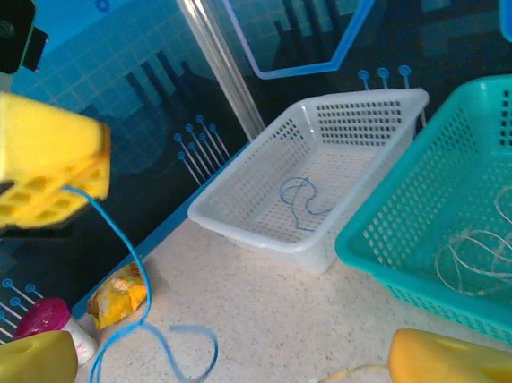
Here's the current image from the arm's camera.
What horizontal direction, left or right, takes the crinkled yellow packet near (117, 300) to the white basket near (315, 192) in this picture?
=> right
The red cap near (50, 318) stays put; if you carried the white basket near (315, 192) there, would you move it right or left across the image?
=> left
To be placed on the crinkled yellow packet near (117, 300), does the white basket near (315, 192) have to go down or up in the frame?
=> down
Compared with 20 cm, is the crinkled yellow packet near (117, 300) narrower?
=> yes
Image-space vertical direction of the white basket near (315, 192) relative to the red cap near (50, 318): up or down?
=> up
